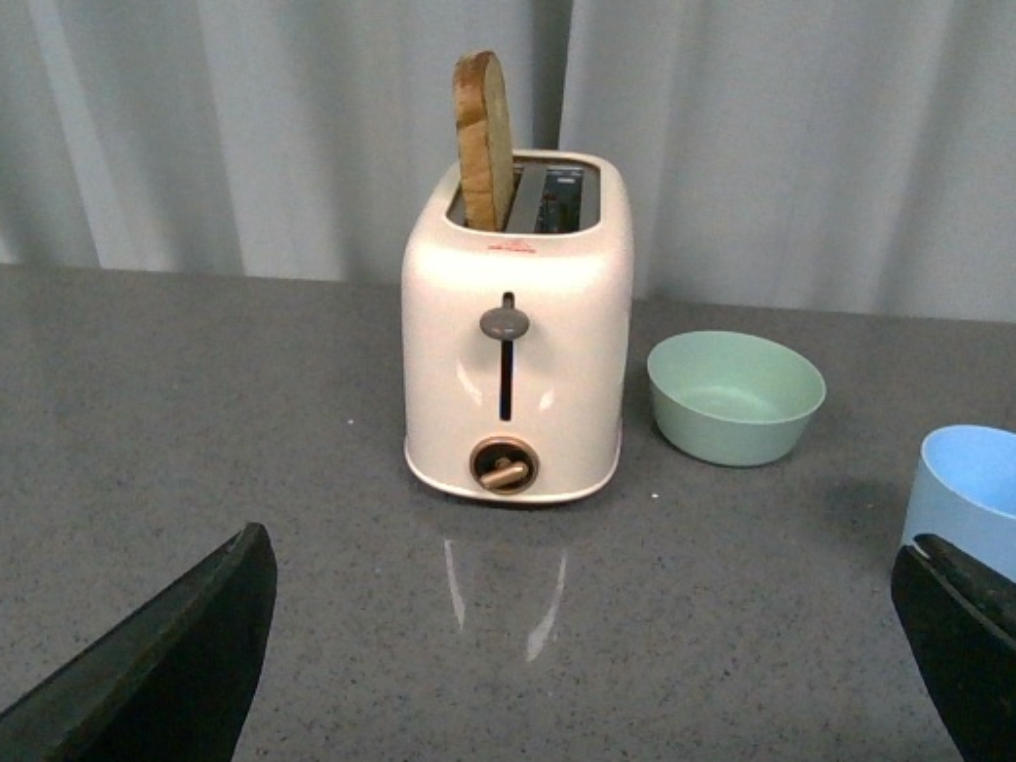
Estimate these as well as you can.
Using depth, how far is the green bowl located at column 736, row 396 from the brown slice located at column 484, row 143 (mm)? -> 280 millimeters
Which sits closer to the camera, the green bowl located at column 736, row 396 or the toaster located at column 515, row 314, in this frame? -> the toaster
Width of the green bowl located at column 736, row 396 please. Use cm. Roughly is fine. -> 12 centimeters
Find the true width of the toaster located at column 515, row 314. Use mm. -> 122 millimeters
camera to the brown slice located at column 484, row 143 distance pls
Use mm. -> 432 millimeters
